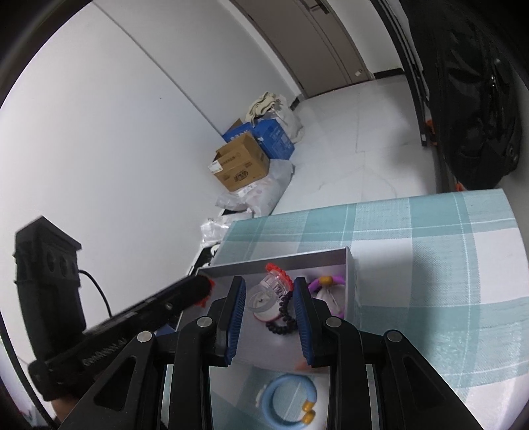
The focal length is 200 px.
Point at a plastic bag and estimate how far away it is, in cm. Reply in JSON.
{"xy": [260, 196], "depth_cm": 101.1}
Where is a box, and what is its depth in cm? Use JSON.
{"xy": [239, 163], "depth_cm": 101.7}
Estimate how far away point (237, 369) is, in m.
0.191
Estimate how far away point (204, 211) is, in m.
1.121
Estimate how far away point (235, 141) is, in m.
1.060
